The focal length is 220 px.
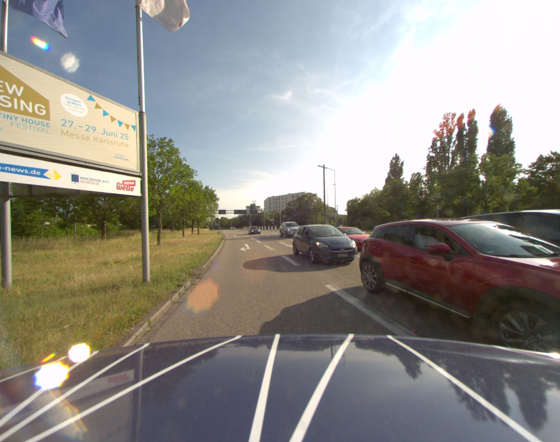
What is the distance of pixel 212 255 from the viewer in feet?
38.9

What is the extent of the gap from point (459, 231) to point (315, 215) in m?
72.3

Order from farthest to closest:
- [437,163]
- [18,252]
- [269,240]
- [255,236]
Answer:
[437,163] → [255,236] → [269,240] → [18,252]

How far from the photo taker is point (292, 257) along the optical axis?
10479mm

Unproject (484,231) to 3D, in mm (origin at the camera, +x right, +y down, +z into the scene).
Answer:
(3002, 164, 3204)

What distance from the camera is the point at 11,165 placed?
3913mm

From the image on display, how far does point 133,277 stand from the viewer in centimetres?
696

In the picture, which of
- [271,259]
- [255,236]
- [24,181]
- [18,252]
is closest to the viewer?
[24,181]

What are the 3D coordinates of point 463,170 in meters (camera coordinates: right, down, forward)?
(24.80, -6.84, 29.74)

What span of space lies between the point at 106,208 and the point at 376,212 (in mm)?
54078

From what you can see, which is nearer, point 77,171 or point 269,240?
point 77,171

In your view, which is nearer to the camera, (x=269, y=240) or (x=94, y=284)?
(x=94, y=284)

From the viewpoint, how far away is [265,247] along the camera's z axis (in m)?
16.1

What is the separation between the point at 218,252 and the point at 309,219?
63.8 metres

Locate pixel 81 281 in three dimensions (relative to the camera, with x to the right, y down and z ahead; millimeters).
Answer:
(-6206, 1897, 6724)

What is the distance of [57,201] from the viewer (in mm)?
5359

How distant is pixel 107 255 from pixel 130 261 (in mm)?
3699

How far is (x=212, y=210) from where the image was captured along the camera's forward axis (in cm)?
4699

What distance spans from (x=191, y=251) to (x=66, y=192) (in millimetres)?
10446

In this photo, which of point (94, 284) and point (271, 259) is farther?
point (271, 259)

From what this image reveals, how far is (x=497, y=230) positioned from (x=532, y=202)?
193ft

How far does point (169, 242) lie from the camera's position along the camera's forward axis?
21.6 m

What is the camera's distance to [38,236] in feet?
96.3
